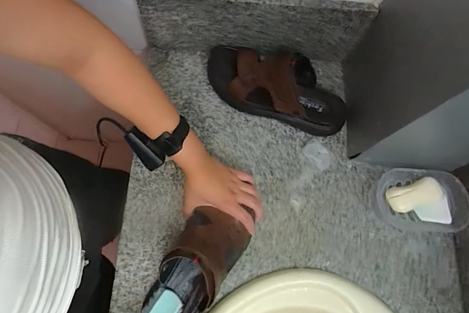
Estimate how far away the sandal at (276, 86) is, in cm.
58.0
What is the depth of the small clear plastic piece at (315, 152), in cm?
58.2
